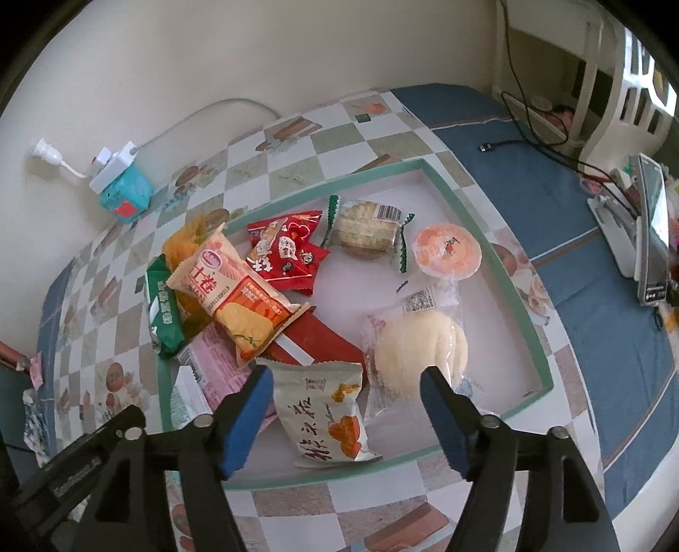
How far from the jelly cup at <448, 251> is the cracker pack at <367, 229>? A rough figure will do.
about 3 in
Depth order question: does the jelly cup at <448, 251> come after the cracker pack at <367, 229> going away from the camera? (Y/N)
N
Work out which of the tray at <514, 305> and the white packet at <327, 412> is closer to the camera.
the white packet
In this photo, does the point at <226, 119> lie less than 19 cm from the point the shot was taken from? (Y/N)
N
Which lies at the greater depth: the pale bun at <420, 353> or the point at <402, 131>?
the point at <402, 131>
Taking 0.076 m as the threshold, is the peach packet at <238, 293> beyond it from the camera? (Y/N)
Y
